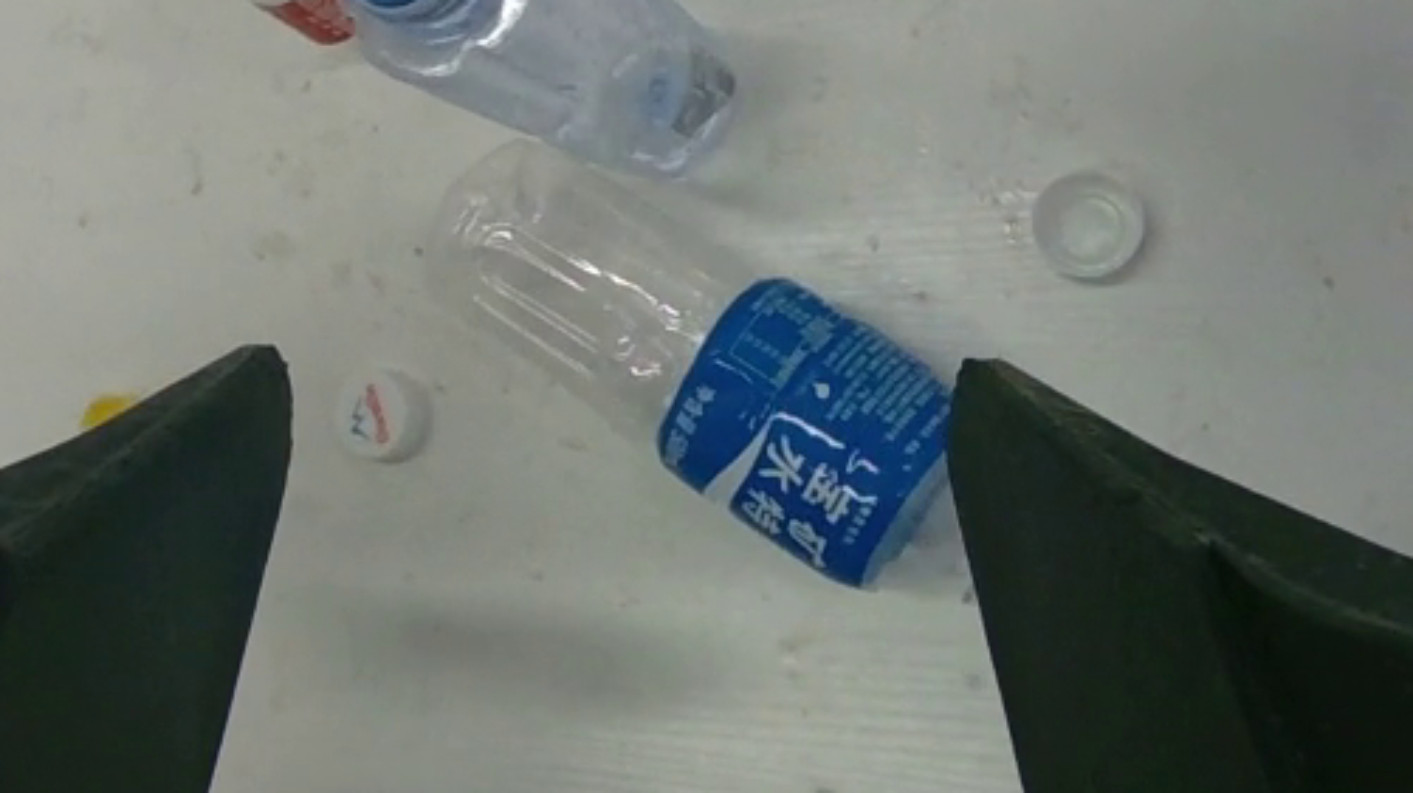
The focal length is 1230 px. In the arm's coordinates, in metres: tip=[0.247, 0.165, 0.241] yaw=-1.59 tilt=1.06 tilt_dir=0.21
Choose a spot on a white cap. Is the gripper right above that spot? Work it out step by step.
White cap: pixel (379, 407)
Where the gripper would land: (904, 384)
Error right in the picture ≈ -0.198 m
Error up in the picture ≈ -0.006 m
Picture right, in the arm's axes = (cos(yaw), sin(yaw)) = (cos(-1.59), sin(-1.59)) = (-0.019, -1.000)
Picture up, in the arm's axes = (-sin(yaw), cos(yaw)) = (1.000, -0.019)
Move = error right × picture right + error up × picture up = -0.198 × (-0.019, -1.000) + (-0.006) × (1.000, -0.019) = (-0.002, 0.198) m
New position = tip + move = (0.247, 0.165) + (-0.002, 0.198) = (0.245, 0.363) m
Length of the move = √((-0.002)² + 0.198²) = 0.198 m
Lined up (within 0.02 m)? 0.198 ≥ 0.02, so no
